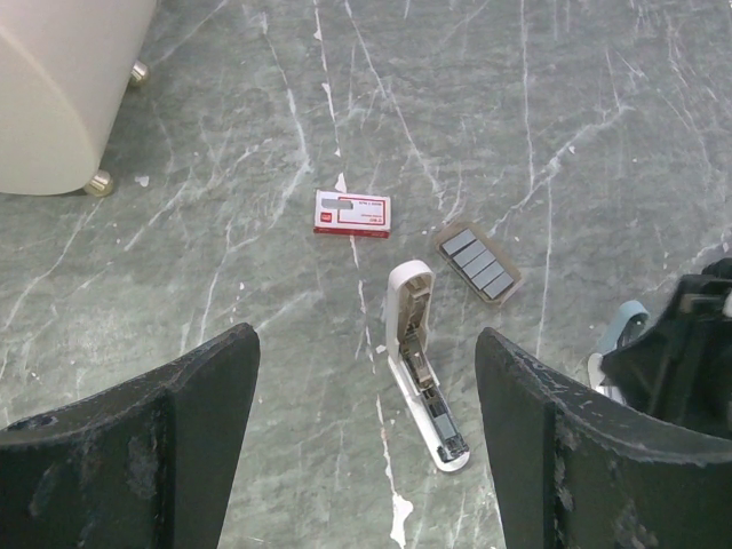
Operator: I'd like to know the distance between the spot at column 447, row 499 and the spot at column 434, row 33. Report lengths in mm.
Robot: My estimate is 498 mm.
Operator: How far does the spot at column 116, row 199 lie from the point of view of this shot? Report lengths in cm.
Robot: That's 43.9 cm.
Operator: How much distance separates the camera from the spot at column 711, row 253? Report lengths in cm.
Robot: I'd estimate 50.8 cm.
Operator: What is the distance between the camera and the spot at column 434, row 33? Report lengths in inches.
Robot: I'd estimate 22.7 in.
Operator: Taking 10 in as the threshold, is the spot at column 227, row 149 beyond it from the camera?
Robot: Yes.
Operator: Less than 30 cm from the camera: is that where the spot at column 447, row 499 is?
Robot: No.
